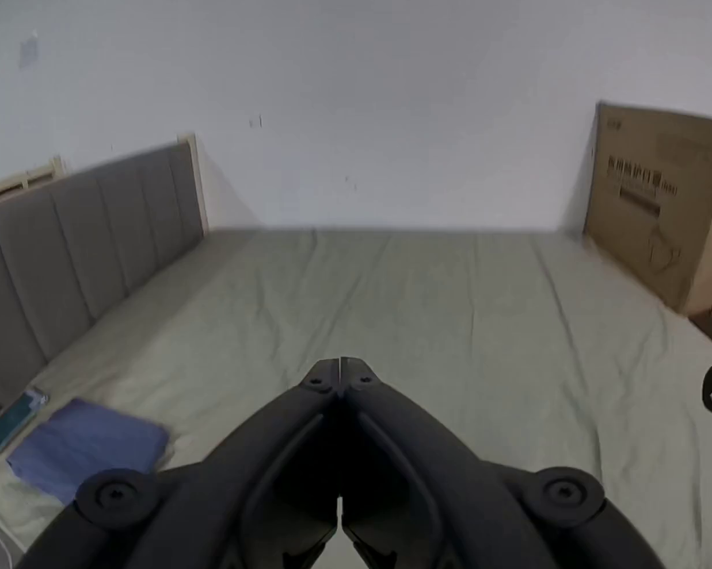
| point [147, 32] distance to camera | 31.9 inches |
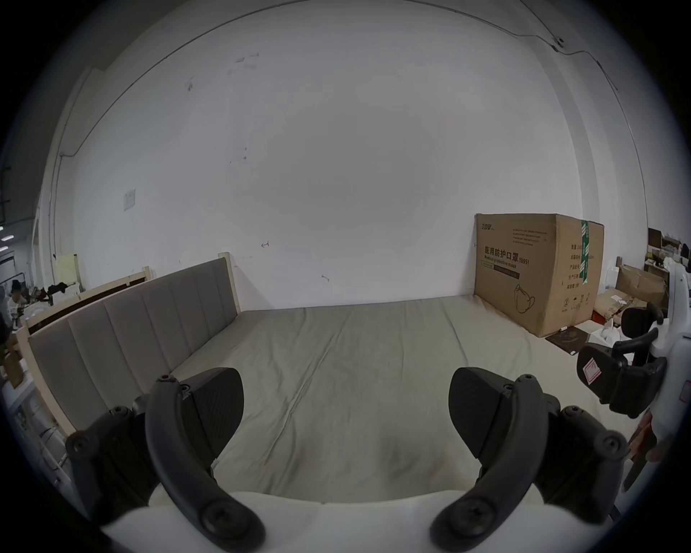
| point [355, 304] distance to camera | 45.1 inches |
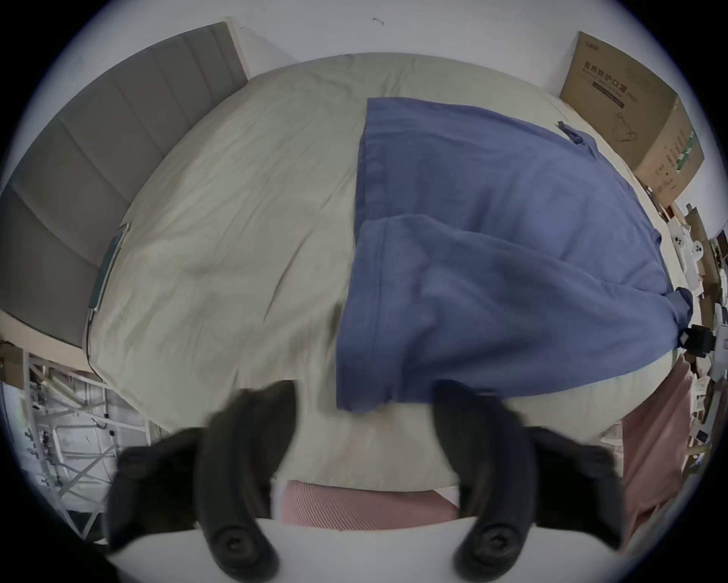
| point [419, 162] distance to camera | 7.5 inches |
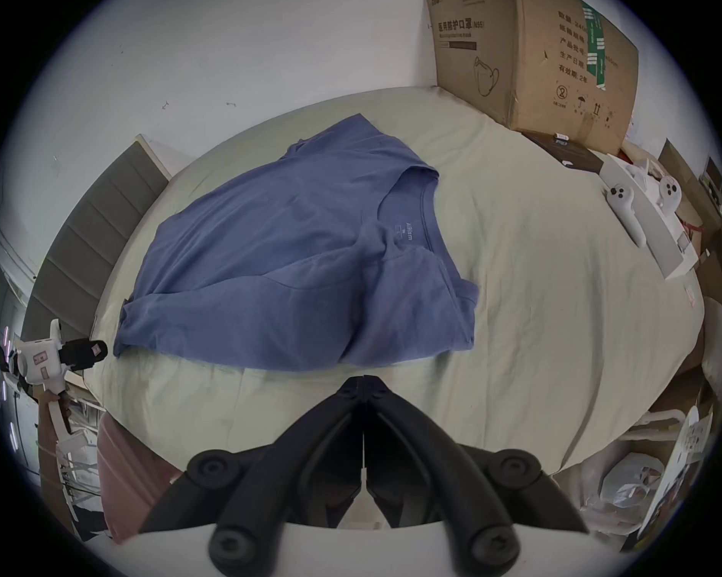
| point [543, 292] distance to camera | 6.4 inches |
